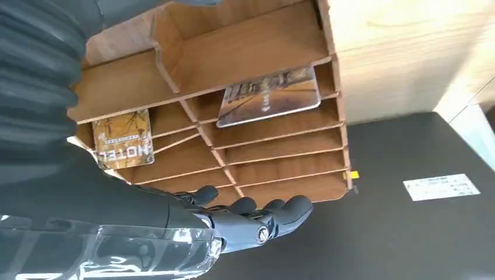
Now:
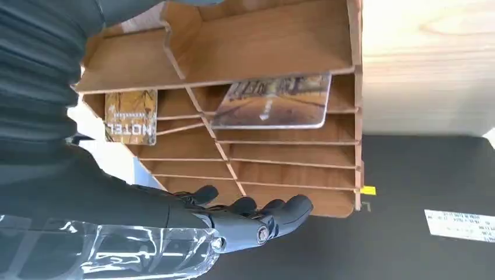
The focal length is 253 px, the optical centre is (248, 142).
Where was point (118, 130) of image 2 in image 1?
[112, 156]
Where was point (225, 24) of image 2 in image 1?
[206, 39]
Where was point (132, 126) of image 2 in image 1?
[126, 150]
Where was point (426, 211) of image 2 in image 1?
[405, 182]
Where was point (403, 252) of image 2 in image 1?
[395, 222]
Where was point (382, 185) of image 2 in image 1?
[363, 169]
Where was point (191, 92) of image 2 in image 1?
[185, 104]
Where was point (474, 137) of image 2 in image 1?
[427, 112]
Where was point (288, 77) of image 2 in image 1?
[276, 75]
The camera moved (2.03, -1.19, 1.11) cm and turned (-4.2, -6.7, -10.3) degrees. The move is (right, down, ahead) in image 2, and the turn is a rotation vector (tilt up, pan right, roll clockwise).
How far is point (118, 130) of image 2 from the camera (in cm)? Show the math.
In image 1: (112, 156)
Lens distortion: small
Corrected for the turn = (112, 156) rotated by (4.2, 6.7, 10.3) degrees = (149, 117)
Parallax in x = 149 − 118 = 31 px
Pixels from centre = 149 − 248 = -99 px
Depth = (focal length × move right − pixels from centre × move ahead) / parallax = (253 × 2.03 − (-99) × 1.11) / 31 = (513.59 − (-109.89)) / 31 = 623.48 / 31 = 20.1 cm
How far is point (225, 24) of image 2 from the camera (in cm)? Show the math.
In image 1: (206, 39)
Lens distortion: small
Corrected for the turn = (206, 39) rotated by (4.2, 6.7, 10.3) degrees = (256, 14)
Parallax in x = 256 − 225 = 31 px
Pixels from centre = 256 − 248 = 8 px
Depth = (focal length × move right − pixels from centre × move ahead) / parallax = (253 × 2.03 − 8 × 1.11) / 31 = (513.59 − 8.88) / 31 = 504.71 / 31 = 16.3 cm
